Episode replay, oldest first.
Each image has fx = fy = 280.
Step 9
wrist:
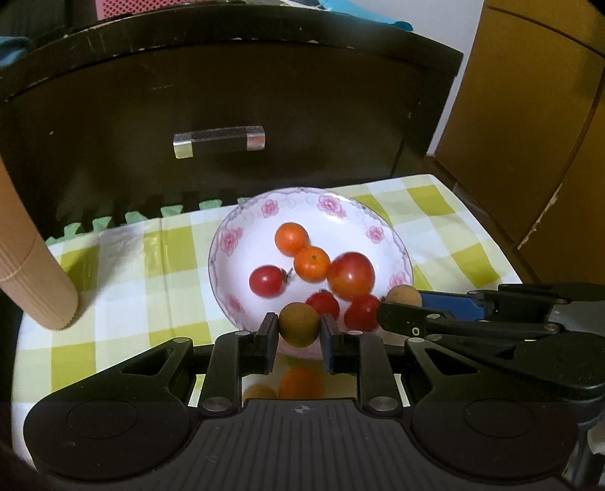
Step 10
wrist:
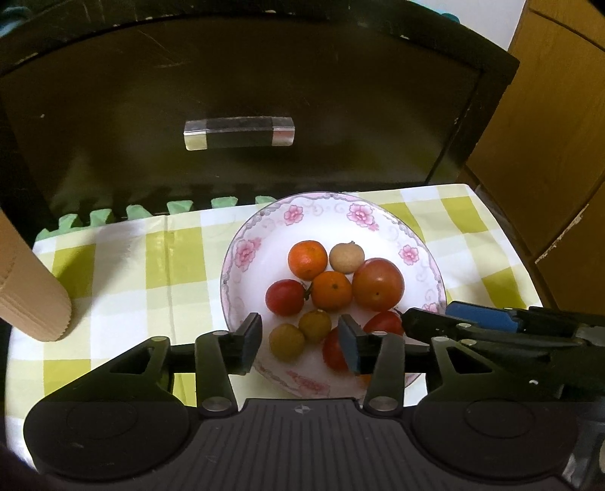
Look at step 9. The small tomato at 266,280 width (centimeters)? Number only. 3.1
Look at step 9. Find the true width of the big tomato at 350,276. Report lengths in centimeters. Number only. 4.0
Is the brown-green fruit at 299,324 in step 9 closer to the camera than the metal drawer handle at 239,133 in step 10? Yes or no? Yes
